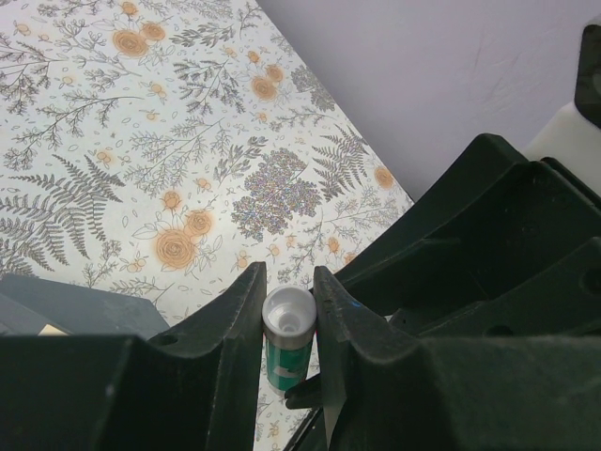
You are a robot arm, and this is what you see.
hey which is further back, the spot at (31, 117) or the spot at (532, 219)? the spot at (31, 117)
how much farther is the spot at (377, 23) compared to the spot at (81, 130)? about 152 millimetres
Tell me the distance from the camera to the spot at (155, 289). about 370 millimetres
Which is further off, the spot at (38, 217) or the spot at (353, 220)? the spot at (353, 220)
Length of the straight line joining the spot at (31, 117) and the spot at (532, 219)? about 431 millimetres
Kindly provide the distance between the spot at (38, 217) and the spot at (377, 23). about 504 millimetres
